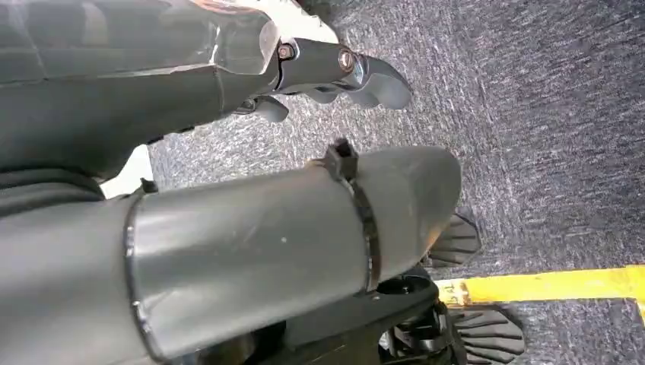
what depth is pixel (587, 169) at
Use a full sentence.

Pixel (587, 169) sits 18.9 inches from the camera.

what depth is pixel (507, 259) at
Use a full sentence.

Pixel (507, 259) sits 21.5 inches from the camera.

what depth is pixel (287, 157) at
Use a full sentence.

Pixel (287, 157) sits 31.6 inches from the camera.

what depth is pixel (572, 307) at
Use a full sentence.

Pixel (572, 307) sits 19.6 inches from the camera.

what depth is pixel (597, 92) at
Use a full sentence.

Pixel (597, 92) sits 18.5 inches from the camera.

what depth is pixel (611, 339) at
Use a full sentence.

Pixel (611, 339) sits 18.7 inches from the camera.

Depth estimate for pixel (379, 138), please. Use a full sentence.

The camera is separated from pixel (379, 138) by 26.4 inches.

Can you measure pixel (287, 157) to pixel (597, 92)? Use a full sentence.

In the real scene, pixel (287, 157) and pixel (597, 92) are separated by 23.1 inches, point to point.

